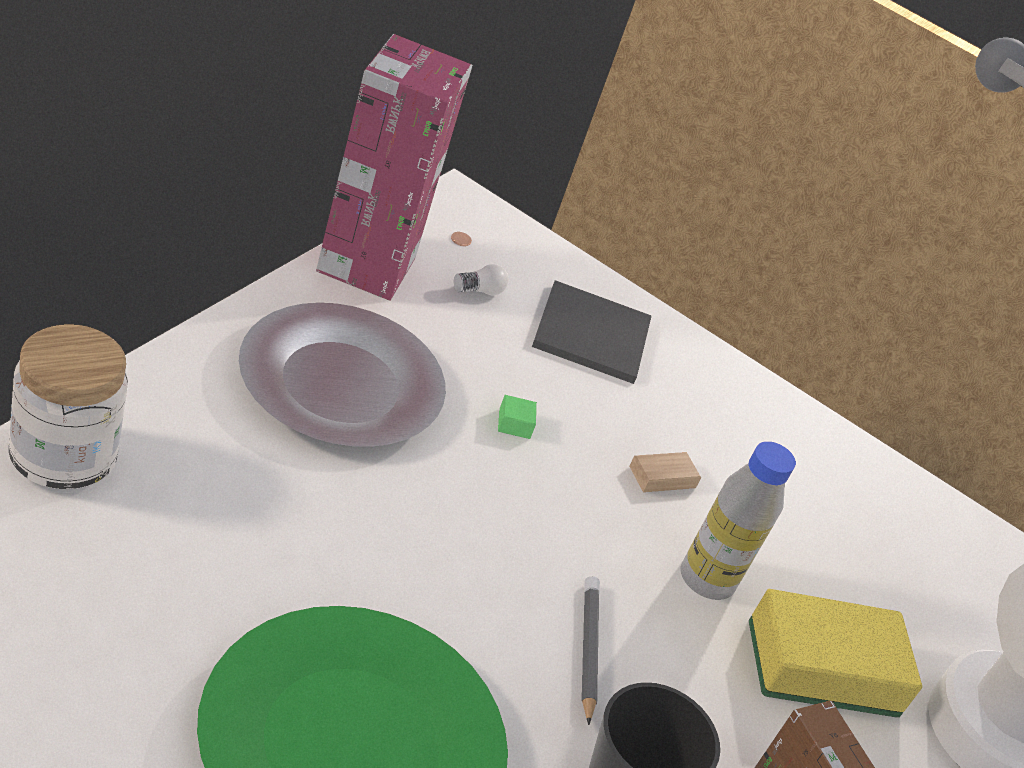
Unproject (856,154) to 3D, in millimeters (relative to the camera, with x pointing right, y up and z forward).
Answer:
(360, 240, 1527)

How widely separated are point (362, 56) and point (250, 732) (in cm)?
239.6

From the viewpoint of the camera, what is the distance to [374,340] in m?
1.18

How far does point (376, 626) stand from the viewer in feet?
3.14

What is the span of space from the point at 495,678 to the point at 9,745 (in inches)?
12.13

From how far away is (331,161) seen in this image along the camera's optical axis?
9.103ft

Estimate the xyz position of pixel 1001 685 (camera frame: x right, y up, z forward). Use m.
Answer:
(0.339, -0.209, 1.009)

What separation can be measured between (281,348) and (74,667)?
0.33 metres

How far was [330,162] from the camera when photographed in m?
2.77

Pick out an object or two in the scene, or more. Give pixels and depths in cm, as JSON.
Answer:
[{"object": "pencil", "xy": [590, 646], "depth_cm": 100.1}, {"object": "box", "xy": [392, 165], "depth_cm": 115.3}]

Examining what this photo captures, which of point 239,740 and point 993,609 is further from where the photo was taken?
point 993,609

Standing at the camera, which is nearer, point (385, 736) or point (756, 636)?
point (385, 736)

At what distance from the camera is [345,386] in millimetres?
1135

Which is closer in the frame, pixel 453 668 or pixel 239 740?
pixel 239 740

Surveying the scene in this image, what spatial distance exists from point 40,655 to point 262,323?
34.6 cm

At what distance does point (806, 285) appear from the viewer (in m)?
1.63

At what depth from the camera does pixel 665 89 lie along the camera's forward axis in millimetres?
1619

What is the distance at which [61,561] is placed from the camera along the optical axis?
944 mm
